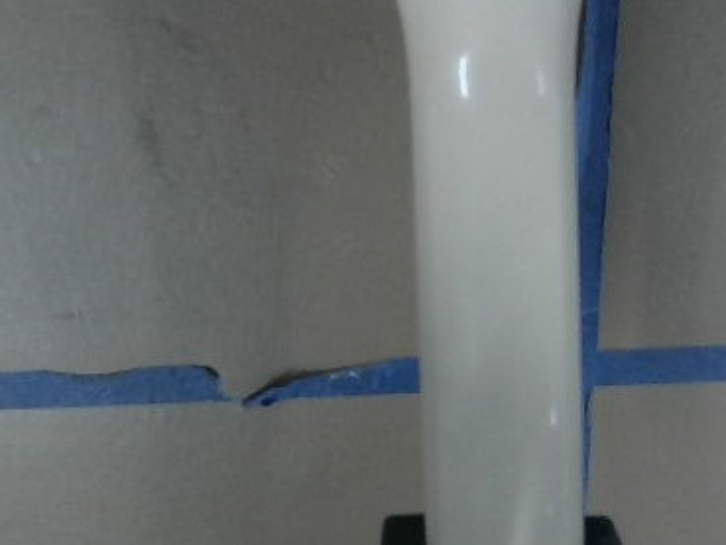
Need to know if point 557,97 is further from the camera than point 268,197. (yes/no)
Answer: no
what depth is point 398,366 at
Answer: It's 21.5 cm away.
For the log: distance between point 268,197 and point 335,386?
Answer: 4.9 cm or so.
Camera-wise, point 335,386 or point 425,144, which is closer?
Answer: Point 425,144 is the nearer one.
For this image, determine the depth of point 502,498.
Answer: Roughly 13.5 cm from the viewpoint.
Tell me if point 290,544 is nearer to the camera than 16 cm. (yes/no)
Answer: no
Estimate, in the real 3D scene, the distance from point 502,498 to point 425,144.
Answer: It's about 5.4 cm.
